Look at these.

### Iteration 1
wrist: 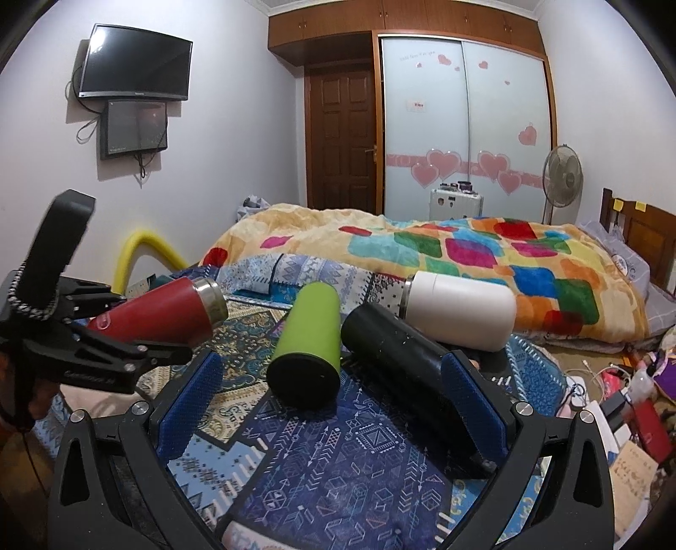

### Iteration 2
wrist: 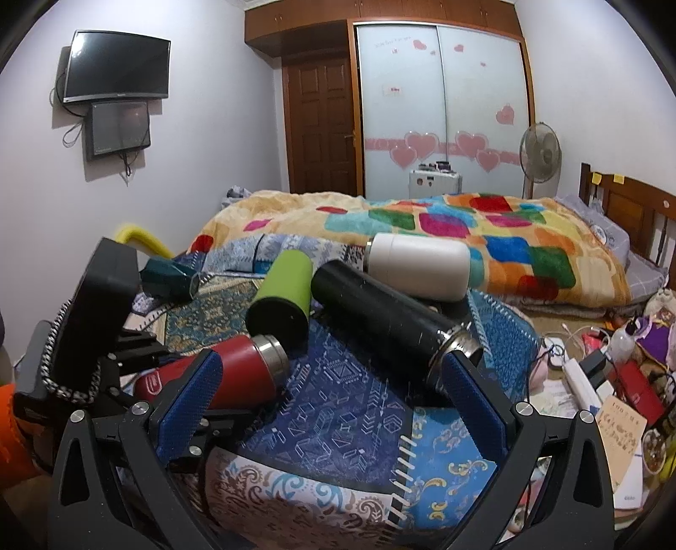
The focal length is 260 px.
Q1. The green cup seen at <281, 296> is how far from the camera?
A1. 24 centimeters

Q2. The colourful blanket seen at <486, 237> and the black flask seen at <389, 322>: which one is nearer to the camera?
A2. the black flask

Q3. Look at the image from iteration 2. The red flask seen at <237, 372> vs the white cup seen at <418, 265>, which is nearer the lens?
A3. the red flask

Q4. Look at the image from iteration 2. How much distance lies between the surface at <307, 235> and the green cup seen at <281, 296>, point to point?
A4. 41 centimeters

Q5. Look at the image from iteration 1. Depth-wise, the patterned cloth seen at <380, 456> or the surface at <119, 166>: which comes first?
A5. the patterned cloth seen at <380, 456>

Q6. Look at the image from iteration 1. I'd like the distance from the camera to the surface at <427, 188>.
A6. 188 centimeters

